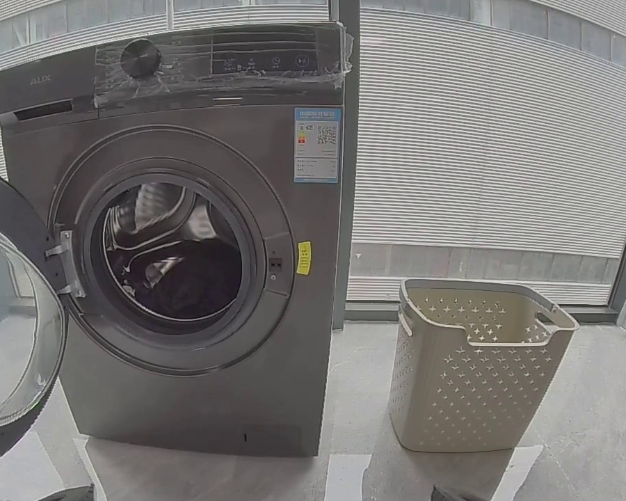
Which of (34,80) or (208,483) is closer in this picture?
(34,80)

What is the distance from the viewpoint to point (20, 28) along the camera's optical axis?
102.3 centimetres

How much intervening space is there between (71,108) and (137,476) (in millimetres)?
732

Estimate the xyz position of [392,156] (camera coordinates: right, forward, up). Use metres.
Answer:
(0.278, 1.262, 0.328)

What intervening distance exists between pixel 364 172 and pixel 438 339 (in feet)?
2.438

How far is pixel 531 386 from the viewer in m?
0.706

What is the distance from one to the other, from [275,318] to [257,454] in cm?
34.5

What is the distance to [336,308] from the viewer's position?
1311 mm

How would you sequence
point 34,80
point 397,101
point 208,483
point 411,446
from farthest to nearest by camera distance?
point 397,101
point 411,446
point 208,483
point 34,80

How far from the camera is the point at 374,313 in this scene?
4.583 feet

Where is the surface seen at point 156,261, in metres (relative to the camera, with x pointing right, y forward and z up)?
(-0.282, 0.620, -0.014)

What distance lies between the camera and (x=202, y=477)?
25.32 inches

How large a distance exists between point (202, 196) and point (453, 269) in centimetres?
114.7

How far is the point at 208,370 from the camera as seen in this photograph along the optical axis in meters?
0.637

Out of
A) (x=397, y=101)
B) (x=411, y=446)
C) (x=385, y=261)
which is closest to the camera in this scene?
(x=411, y=446)

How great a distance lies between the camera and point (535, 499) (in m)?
0.622

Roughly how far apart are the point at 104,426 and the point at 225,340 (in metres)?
0.398

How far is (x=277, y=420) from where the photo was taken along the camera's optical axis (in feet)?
2.221

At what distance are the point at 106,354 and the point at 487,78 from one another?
143.1cm

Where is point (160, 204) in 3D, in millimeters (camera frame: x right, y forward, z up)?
(-251, 573, 82)

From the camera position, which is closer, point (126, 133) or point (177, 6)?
point (126, 133)

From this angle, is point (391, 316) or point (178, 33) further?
point (391, 316)

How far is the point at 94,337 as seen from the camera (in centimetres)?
60.8
